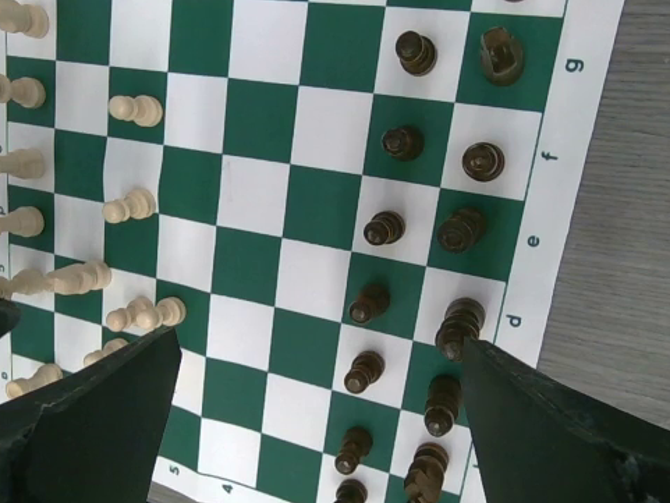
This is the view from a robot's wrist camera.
In this shot, which object is farther from the gripper's fingertips, the board located at (263,55) or the dark brown pawn located at (357,443)?
board
Determine whether the tiny cream chess pawn located at (144,110) is down or up from the dark brown pawn located at (357,443) in the image.
up
From the camera's view, to reach the tiny cream chess pawn located at (144,110), which way must the dark brown pawn located at (357,443) travel horizontally?
left
